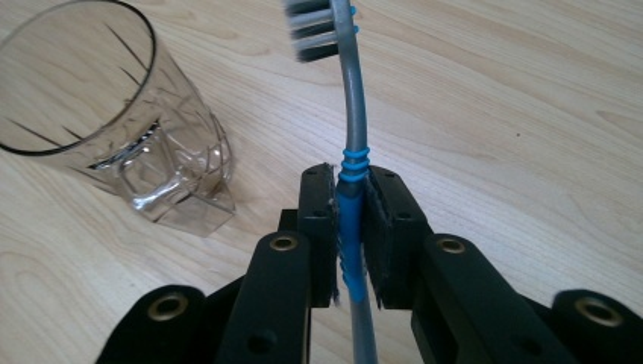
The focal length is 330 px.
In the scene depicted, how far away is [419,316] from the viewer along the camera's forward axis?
76 mm

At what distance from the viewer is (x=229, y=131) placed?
23.2 centimetres

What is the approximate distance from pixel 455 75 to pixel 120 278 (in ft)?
0.846

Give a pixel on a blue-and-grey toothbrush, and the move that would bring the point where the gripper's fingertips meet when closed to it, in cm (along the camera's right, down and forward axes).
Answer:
[352,199], offset (0.1, -0.1, -1.5)

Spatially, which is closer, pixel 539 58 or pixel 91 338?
pixel 91 338

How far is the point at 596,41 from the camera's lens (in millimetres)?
227

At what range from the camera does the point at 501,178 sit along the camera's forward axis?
7.89 inches

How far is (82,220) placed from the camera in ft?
0.723

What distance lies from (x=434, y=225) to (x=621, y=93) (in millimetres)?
153

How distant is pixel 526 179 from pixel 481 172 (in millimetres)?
26

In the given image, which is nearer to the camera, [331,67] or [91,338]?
[91,338]

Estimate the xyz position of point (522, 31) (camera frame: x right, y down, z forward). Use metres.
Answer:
(0.145, -0.109, 0.236)

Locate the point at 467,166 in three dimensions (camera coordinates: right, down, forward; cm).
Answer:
(9.2, -1.0, 20.5)

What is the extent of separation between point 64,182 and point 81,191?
0.017m

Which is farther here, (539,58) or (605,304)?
(539,58)

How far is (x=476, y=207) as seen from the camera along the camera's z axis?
0.643 feet

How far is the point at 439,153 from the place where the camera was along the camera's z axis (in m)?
0.210

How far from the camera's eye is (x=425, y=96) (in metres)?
0.226
